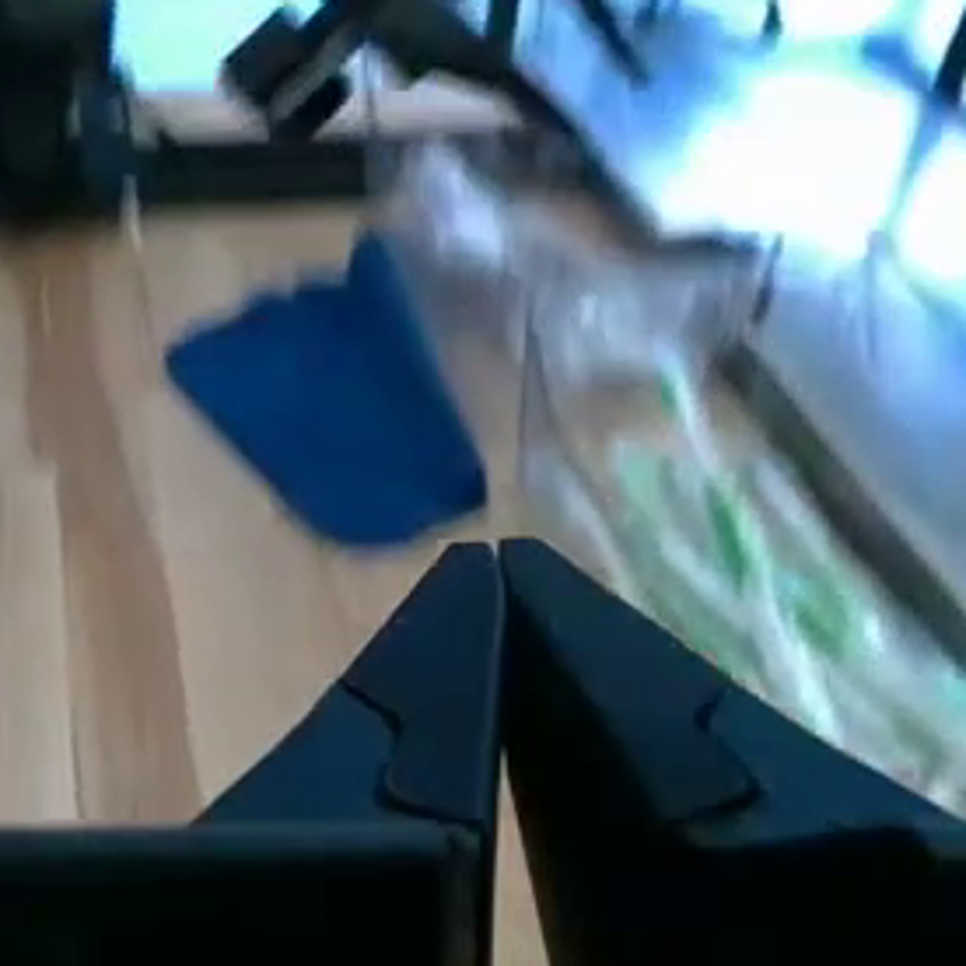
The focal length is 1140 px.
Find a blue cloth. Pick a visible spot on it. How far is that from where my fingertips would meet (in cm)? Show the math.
Where the fingertips would meet: at (515, 579), depth ≈ 10.9 cm
Blue cloth: at (306, 372), depth ≈ 60.4 cm
Forward = object depth − fingertip depth = 60.4 − 10.9 = 49.5 cm
Right of the fingertips ≈ -6.3 cm
Down from the fingertips ≈ -2.5 cm
Total distance = √(forward² + right² + down²) = √(49.5² + (-6.3)² + (-2.5)²) = 50.0 cm
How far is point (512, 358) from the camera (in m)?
0.62
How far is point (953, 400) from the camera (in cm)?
215.1
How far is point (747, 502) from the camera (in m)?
0.55
